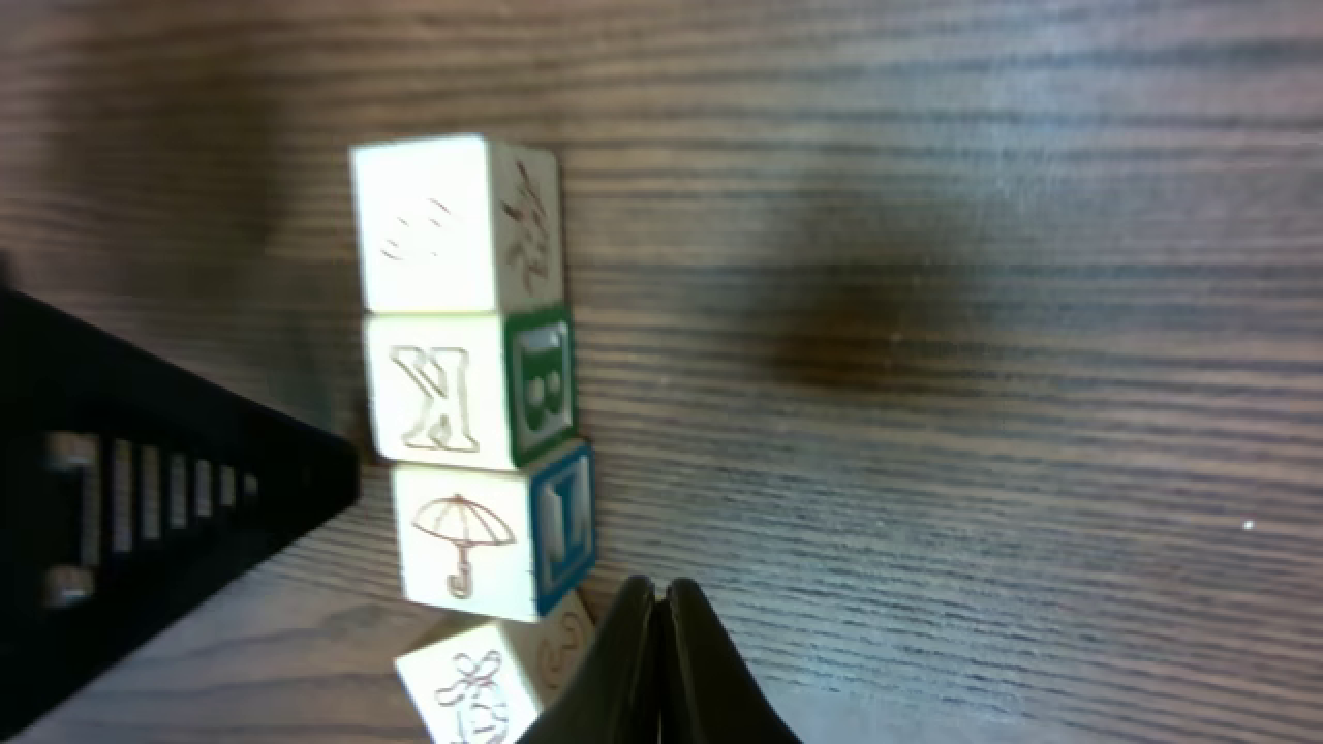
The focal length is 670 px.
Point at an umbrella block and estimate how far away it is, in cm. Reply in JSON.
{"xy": [493, 528], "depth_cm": 12.7}
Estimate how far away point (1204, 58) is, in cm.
10.6
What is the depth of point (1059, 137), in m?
0.114
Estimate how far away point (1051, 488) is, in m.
0.123
